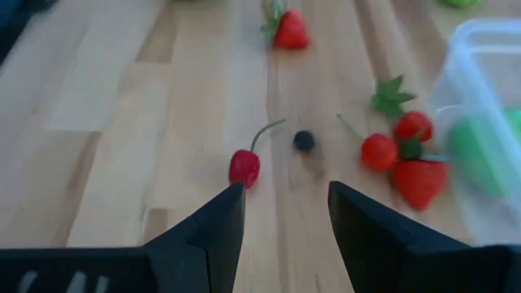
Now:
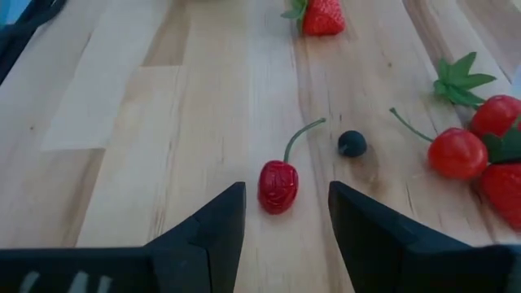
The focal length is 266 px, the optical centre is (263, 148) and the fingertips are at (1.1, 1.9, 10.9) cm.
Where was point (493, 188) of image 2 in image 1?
[402, 178]
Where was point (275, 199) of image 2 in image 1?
[241, 180]
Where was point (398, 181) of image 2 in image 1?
[336, 170]
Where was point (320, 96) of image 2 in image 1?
[284, 100]
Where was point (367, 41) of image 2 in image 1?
[326, 56]
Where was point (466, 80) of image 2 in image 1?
[395, 97]
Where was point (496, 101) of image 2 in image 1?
[411, 116]
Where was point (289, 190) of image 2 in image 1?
[253, 173]
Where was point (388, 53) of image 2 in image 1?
[342, 67]
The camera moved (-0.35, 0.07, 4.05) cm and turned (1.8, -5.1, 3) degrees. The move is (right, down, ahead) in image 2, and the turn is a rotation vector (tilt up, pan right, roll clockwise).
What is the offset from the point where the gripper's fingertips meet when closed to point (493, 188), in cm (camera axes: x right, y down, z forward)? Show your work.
In image 1: (402, 178)
Lens distortion: small
With the camera's turn undone = (402, 178) rotated by (-1.8, 5.1, -3) degrees = (436, 180)
Shift in x = 436 - 493 = -57 px
Pixels from centre = 436 - 263 = 173 px
Depth = (focal length * move right - pixels from centre * move ahead) / shift = (266 * (-0.35) - 173 * 4.05) / (-57) = (-93.1 - 700.65) / (-57) = -793.75 / (-57) = 13.9 cm
Right of the camera ≈ 12.2 cm
Down from the camera ≈ 2.1 cm
Offset = (right, down, depth) - fingertips = (12.2, 2.1, 13.9) - (1.1, 1.9, 10.9) = (11.1, 0.2, 3.0) cm
Between the fingers? no
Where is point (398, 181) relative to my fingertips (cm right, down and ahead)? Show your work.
In image 1: (336, 170)
Lens distortion: small
With the camera's turn undone = (336, 170) rotated by (-1.8, 5.1, -3) degrees = (364, 175)
Shift in x = 364 - 398 = -34 px
Pixels from centre = 364 - 263 = 101 px
Depth = (focal length * move right - pixels from centre * move ahead) / shift = (266 * (-0.35) - 101 * 4.05) / (-34) = (-93.1 - 409.05) / (-34) = -502.15 / (-34) = 14.8 cm
Right of the camera = (x - centre x) * depth / focal length = (398 - 263) * 14.8 / 266 = 7.5 cm
Down from the camera = (y - centre y) * depth / focal length = (181 - 148) * 14.8 / 266 = 1.8 cm
Offset = (right, down, depth) - fingertips = (7.5, 1.8, 14.8) - (1.1, 1.9, 10.9) = (6.4, -0.1, 3.9) cm
Between the fingers? no
